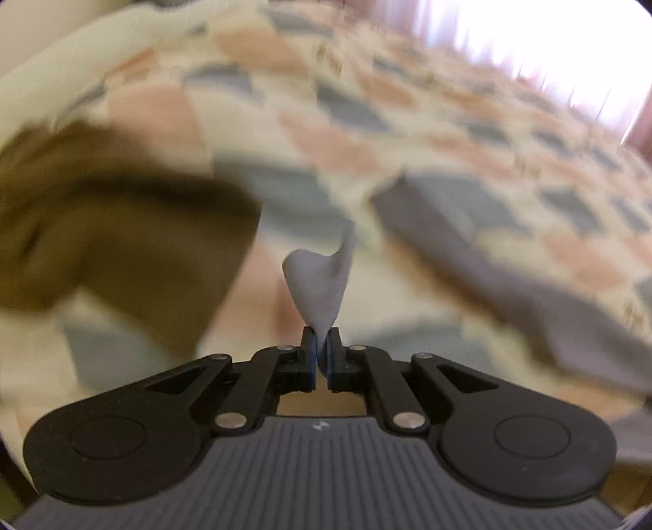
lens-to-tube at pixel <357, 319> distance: not in this picture
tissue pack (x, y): tissue pack not visible
